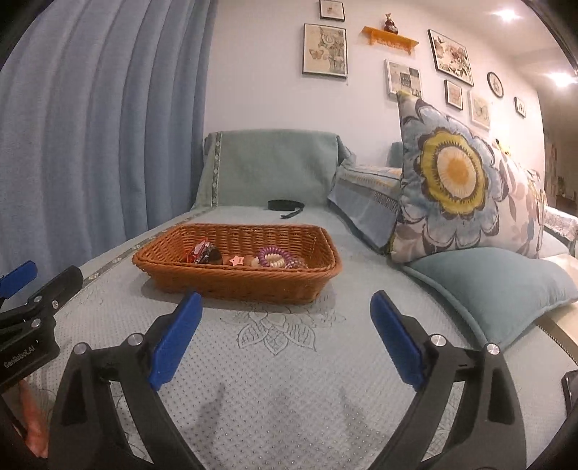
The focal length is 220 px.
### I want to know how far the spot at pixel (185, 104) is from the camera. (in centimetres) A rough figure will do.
The spot at pixel (185, 104) sits about 101 centimetres away.

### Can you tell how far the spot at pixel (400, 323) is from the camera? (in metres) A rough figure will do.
Close to 0.08 metres.

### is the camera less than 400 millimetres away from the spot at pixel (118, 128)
No.

